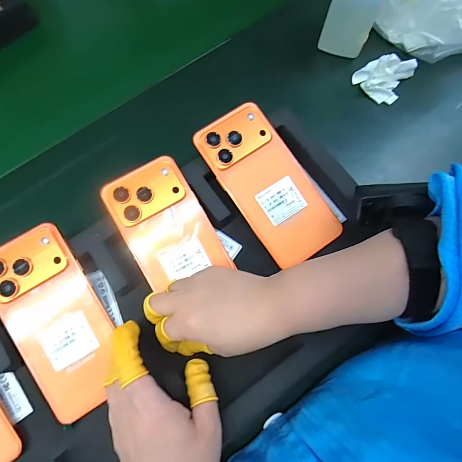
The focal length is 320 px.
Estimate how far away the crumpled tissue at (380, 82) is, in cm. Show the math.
Edges: (413, 58), (377, 104)
Real span across the view ≈ 6.7 cm
Span in the image = √((413 - 377)² + (104 - 58)²) = 58 px
Depth = focal length · real span / span in the image = 320 · 6.7 / 58 = 37.0 cm
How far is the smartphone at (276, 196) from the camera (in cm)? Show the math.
Edges: (221, 117), (316, 253)
Real span across the view ≈ 16.3 cm
Span in the image = √((316 - 221)² + (253 - 117)²) = 166 px
Depth = focal length · real span / span in the image = 320 · 16.3 / 166 = 31.4 cm
